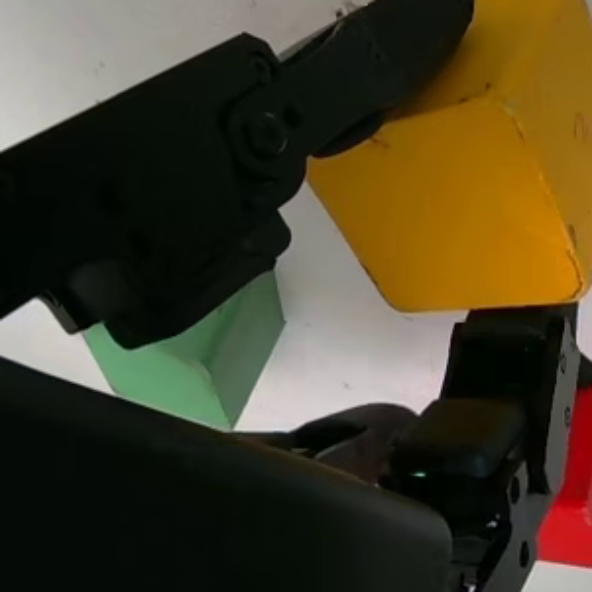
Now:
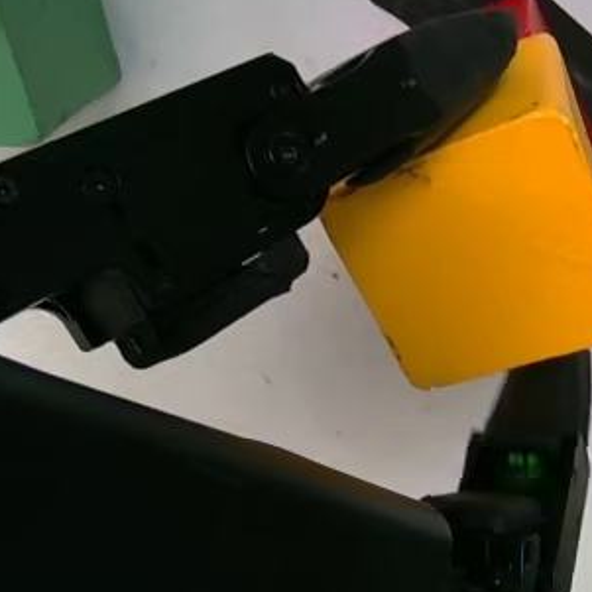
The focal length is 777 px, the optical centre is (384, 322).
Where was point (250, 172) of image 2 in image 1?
on the gripper
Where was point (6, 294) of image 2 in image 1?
on the gripper
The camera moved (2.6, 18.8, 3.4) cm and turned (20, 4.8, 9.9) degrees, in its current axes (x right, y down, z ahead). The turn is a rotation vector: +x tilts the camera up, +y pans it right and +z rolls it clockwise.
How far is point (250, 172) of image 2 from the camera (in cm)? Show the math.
Match in image 1: it moves with the camera, so can't triangulate
Estimated depth ~ 9.0 cm
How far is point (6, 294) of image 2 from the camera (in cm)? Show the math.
Match in image 1: it moves with the camera, so can't triangulate
Estimated depth ~ 7.5 cm
